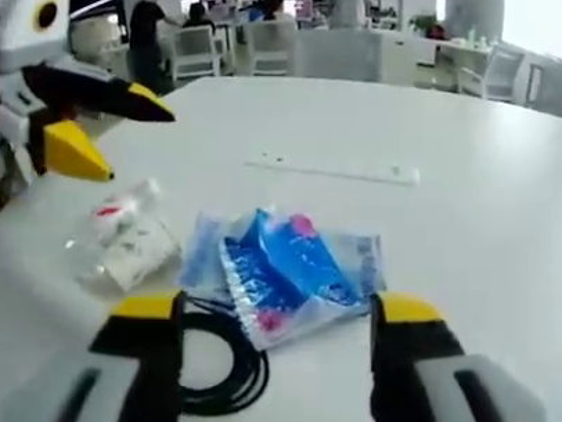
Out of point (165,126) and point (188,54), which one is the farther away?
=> point (188,54)
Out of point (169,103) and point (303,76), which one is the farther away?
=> point (303,76)
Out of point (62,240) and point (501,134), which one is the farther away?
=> point (501,134)
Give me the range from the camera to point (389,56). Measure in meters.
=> around 2.47 meters
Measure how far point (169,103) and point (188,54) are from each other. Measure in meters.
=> around 2.07 meters
